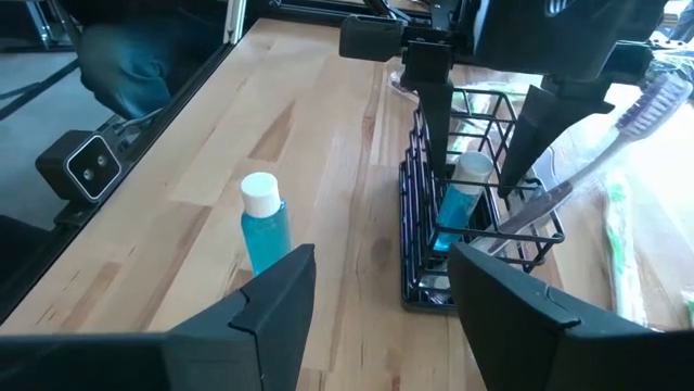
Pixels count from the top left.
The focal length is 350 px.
Still short of the toothbrush at column 666, row 96 after the jaws advance 4 centimeters straight ahead?
[a] Yes [b] No
a
For the tool to point directly at the toothbrush at column 666, row 96, does it move up or down in the camera picture?
[a] up [b] down
a
How far is the white round cap at column 258, row 184 in front of your fingers, counting only the direction they point?
[a] 10.9 centimeters [b] 5.9 centimeters
a
what's the side-to-side gap from the fingers to the white round cap at column 258, row 184
[a] 7.0 centimeters left [b] 7.0 centimeters right
a
Do you need to move left to be aligned with the toothbrush at column 666, row 96?
[a] Yes [b] No
b
